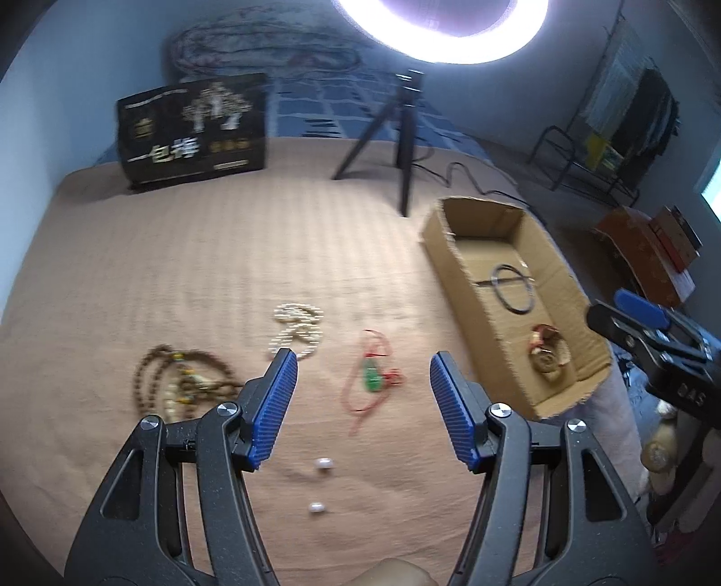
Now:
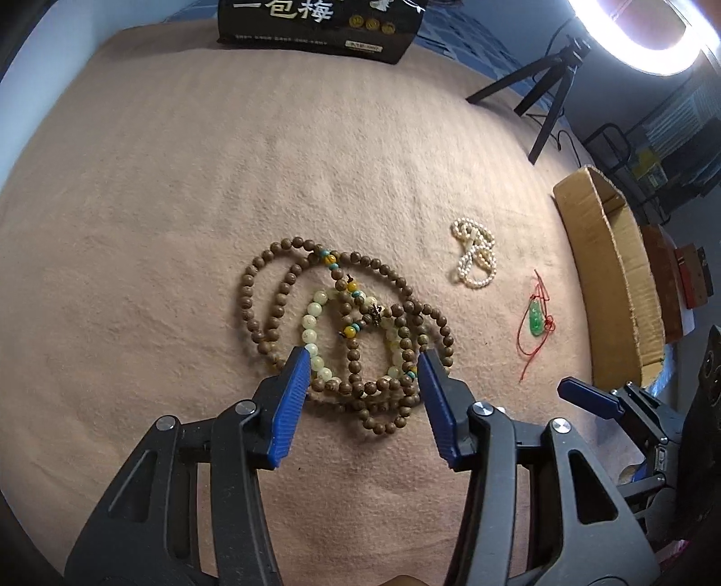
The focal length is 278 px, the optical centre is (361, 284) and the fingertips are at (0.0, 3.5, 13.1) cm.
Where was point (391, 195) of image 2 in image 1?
[227, 301]
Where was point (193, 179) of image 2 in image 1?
[112, 310]
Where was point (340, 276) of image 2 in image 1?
[182, 366]
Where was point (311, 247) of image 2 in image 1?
[170, 349]
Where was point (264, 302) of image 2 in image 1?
[148, 385]
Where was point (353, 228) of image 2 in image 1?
[197, 332]
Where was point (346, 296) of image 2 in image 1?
[187, 378]
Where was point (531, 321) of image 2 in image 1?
[365, 379]
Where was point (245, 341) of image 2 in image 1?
[140, 407]
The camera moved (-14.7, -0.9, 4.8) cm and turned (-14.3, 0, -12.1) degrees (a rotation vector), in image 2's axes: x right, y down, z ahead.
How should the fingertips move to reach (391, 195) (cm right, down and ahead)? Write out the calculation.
In image 1: (227, 301)
Lens distortion: too large to triangulate
Estimated depth: about 19.2 cm
Right of the camera: about 2.1 cm
Down from the camera: about -6.4 cm
From the fingertips = (right, down, depth) - fingertips = (2.1, -6.4, 19.2) - (0.0, 3.5, 13.1) = (2.1, -9.9, 6.1) cm
Between the fingers? no
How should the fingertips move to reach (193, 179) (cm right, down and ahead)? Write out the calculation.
In image 1: (112, 310)
Lens distortion: too large to triangulate
Estimated depth: about 15.1 cm
Right of the camera: about -11.2 cm
Down from the camera: about -7.0 cm
From the fingertips = (right, down, depth) - fingertips = (-11.2, -7.0, 15.1) - (0.0, 3.5, 13.1) = (-11.2, -10.5, 2.0) cm
Between the fingers? no
